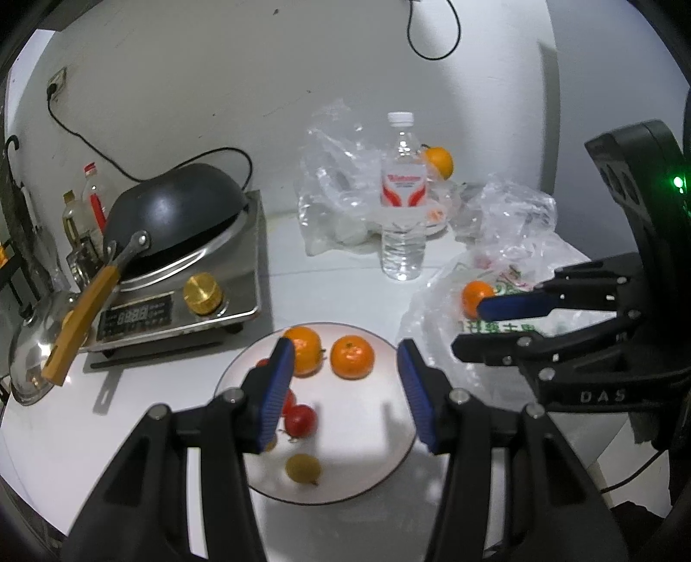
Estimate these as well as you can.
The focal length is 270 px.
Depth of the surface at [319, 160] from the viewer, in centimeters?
approx. 38.6 centimeters

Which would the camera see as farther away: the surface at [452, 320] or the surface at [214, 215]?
the surface at [214, 215]

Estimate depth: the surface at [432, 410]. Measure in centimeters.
approx. 7.0 centimeters

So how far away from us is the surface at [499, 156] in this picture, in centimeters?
approx. 67.8 centimeters

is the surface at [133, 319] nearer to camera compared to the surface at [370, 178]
yes

